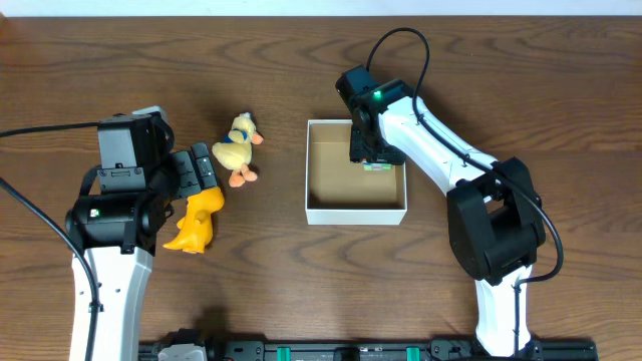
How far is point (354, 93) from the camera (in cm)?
73.0
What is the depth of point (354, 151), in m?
0.830
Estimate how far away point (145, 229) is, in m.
0.473
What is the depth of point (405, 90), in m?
0.648
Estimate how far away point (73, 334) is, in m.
0.416
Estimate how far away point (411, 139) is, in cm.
59.1
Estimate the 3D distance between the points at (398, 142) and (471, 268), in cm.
19.3
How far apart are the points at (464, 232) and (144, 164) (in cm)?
37.0
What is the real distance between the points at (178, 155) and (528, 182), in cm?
44.2
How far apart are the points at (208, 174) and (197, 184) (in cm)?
2.5
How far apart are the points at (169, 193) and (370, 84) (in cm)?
35.1
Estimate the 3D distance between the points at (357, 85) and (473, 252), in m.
0.333
